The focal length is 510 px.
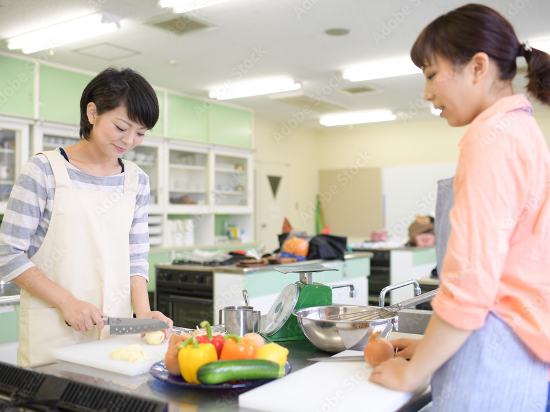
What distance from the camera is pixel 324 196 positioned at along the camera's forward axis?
935cm

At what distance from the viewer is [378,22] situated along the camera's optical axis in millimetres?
3933

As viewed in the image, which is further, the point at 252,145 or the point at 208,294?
the point at 252,145

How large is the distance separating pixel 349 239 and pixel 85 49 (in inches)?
228

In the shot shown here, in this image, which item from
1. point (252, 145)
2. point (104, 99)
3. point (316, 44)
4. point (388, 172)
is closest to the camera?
point (104, 99)

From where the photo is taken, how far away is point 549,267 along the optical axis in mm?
901

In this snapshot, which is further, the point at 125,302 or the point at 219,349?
the point at 125,302

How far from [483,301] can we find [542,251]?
157 millimetres

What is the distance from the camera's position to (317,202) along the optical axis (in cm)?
934

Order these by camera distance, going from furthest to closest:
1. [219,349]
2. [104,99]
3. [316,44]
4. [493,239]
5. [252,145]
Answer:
[252,145] > [316,44] > [104,99] > [219,349] > [493,239]

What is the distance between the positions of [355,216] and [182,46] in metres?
5.25

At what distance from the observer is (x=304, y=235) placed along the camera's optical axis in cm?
474

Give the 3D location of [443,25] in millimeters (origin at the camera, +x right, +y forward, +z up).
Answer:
(315, 953, 339)

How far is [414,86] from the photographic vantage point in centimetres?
589

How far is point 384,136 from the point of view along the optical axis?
8707 millimetres

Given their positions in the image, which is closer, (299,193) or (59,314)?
(59,314)

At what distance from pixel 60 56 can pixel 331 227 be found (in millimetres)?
5780

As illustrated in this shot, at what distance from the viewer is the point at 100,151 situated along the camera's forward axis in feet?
5.26

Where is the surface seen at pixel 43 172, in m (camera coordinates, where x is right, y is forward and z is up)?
(-0.68, 1.47, 0.10)

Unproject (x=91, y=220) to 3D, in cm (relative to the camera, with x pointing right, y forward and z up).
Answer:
(-56, 152, -4)

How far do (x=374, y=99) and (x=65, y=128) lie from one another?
377 centimetres

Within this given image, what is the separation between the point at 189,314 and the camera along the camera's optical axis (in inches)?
152

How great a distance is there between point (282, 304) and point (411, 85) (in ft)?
15.7
